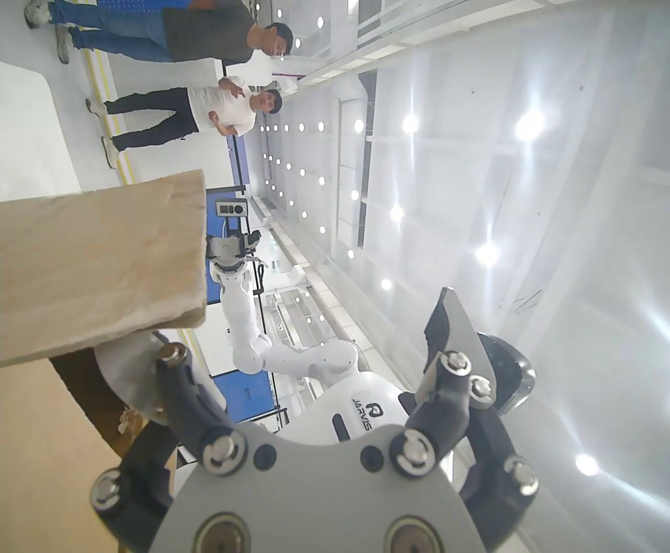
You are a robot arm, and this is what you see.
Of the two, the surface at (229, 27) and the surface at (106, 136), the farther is the surface at (106, 136).
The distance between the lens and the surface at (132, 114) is 7.0 ft.
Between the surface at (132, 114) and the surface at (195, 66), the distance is 2.3 ft.
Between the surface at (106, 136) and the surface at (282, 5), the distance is 15.6 ft.
